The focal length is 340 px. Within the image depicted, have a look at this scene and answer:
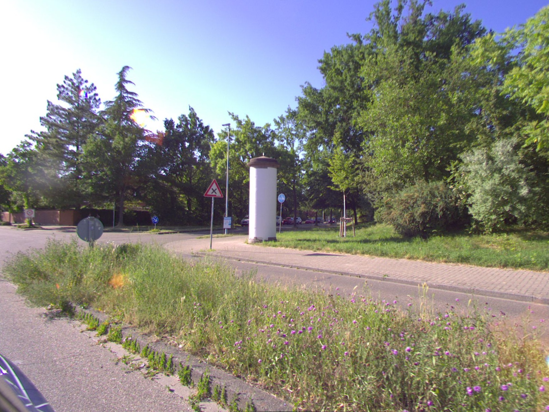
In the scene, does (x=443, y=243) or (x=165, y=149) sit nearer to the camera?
(x=443, y=243)

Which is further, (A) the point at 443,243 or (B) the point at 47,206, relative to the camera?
(B) the point at 47,206

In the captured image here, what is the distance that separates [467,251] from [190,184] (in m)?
43.0

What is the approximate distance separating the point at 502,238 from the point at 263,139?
21.1 meters

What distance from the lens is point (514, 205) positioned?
431 inches

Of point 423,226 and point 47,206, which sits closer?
point 423,226

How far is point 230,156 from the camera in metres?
29.1

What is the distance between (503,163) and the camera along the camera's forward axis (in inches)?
452

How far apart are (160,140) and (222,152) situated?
1611 cm

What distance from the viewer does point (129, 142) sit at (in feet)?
113

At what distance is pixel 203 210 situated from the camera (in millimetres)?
50455

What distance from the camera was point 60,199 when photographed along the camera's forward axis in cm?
3971

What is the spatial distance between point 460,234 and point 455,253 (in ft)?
11.2

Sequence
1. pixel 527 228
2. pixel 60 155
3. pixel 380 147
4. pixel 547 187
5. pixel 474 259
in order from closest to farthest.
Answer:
pixel 474 259 < pixel 547 187 < pixel 527 228 < pixel 380 147 < pixel 60 155

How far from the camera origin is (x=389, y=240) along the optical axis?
14744 mm

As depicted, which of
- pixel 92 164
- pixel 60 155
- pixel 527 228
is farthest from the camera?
pixel 60 155

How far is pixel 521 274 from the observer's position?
824 cm

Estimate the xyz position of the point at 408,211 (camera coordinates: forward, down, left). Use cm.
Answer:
(1455, 23, -576)

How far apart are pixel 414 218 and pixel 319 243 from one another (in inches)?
161

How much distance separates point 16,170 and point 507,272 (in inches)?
1661

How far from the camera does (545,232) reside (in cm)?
1158

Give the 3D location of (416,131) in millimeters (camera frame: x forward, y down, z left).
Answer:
(19798, -4241, -8354)

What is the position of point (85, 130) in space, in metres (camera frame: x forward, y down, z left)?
(40.96, -8.65, 22.15)
